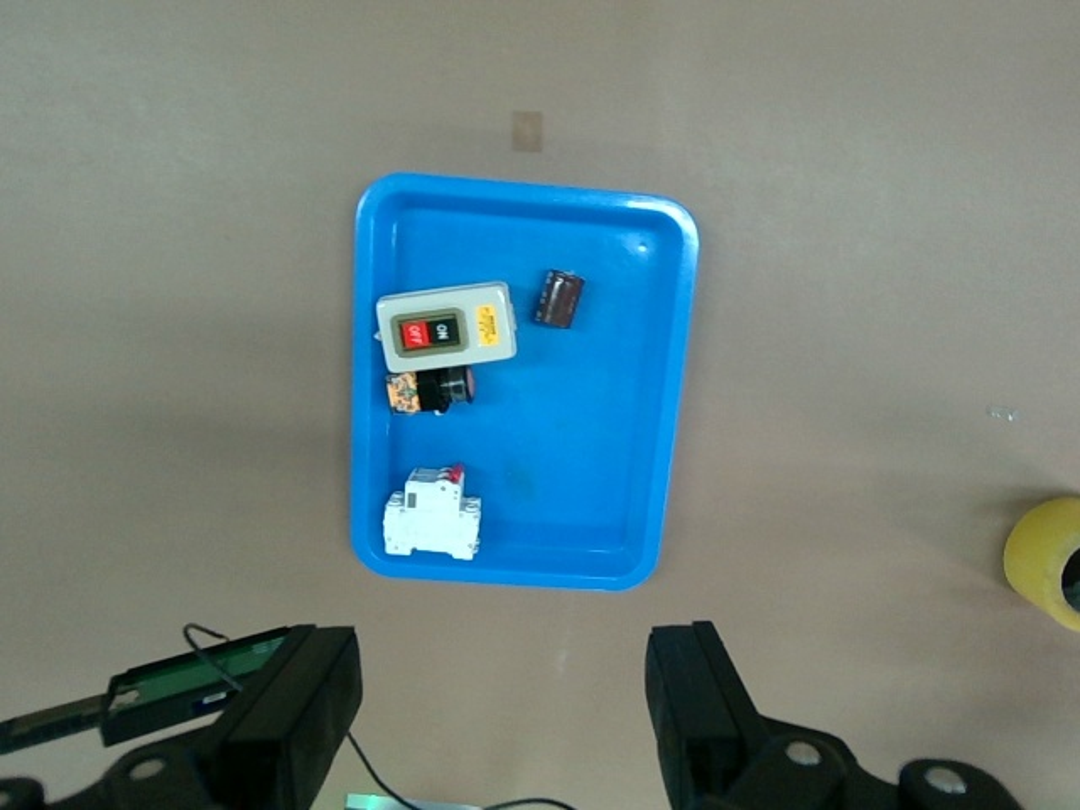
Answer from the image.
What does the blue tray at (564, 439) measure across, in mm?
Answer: 262 mm
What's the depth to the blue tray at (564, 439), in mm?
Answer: 569 mm
